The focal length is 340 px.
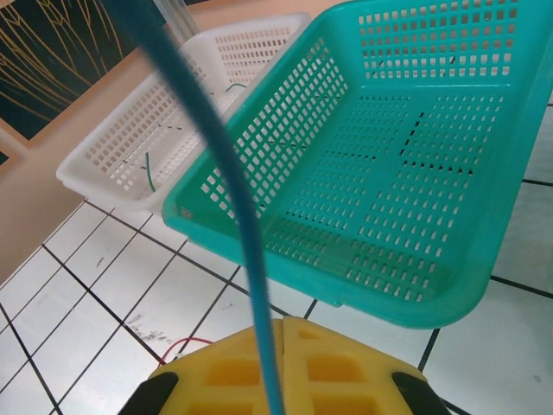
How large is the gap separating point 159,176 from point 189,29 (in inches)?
15.92

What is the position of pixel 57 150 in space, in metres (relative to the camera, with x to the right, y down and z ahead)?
(-0.412, -0.115, 0.637)

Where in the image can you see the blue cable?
(226, 165)

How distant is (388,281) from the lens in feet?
0.943

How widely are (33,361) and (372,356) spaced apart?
49.6 centimetres

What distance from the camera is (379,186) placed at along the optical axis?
35.3cm

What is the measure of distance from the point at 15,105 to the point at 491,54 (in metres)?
0.709

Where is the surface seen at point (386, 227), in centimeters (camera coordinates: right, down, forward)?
(10.3, 1.6, 32.0)

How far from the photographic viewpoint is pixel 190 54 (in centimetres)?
58.8

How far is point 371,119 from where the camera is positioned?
0.419 m

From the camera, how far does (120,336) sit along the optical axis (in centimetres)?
38.0

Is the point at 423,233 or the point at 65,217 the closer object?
the point at 423,233

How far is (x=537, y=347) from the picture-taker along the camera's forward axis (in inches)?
8.75

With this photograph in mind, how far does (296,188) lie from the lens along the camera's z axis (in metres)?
0.399

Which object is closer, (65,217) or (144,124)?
(144,124)

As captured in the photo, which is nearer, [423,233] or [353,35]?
[423,233]

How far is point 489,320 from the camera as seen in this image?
0.797ft

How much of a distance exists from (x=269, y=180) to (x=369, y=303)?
22.9 centimetres
